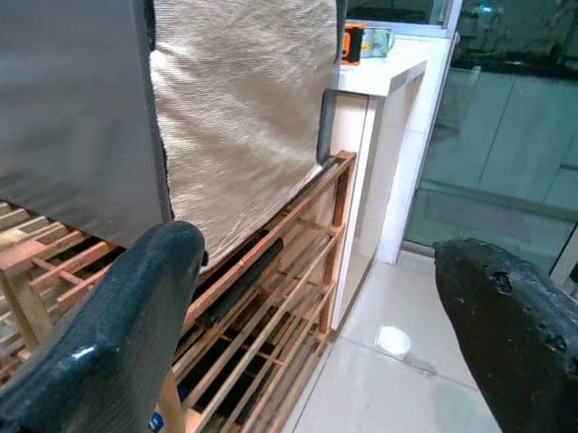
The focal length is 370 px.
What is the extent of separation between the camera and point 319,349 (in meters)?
0.972

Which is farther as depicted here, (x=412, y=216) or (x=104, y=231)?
(x=412, y=216)

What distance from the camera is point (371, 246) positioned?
3.826 ft

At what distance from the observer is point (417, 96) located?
1094mm

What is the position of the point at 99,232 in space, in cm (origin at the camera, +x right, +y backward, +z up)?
(-21.8, -41.6, -2.4)

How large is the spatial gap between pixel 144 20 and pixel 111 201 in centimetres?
18.9

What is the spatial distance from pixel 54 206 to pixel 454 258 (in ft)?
1.574

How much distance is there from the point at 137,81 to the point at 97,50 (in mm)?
46

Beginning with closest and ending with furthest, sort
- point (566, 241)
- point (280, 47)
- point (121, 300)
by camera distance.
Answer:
point (121, 300), point (280, 47), point (566, 241)

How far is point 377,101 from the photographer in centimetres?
71.6

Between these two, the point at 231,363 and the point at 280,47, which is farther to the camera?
the point at 231,363

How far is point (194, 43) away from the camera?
28.5 centimetres

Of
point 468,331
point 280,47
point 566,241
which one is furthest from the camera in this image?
point 566,241

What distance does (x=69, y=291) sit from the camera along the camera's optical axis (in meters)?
0.356

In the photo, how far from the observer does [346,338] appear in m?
1.048

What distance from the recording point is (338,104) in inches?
29.22

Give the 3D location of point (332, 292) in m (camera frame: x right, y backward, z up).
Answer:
(0.110, -0.933, -0.208)

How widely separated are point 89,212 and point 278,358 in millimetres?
532

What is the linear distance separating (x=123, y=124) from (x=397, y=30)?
3.169ft

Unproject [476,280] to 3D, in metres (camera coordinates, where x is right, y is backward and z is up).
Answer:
(0.041, -0.080, -0.015)

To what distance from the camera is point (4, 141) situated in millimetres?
431

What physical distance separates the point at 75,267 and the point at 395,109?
0.772 m
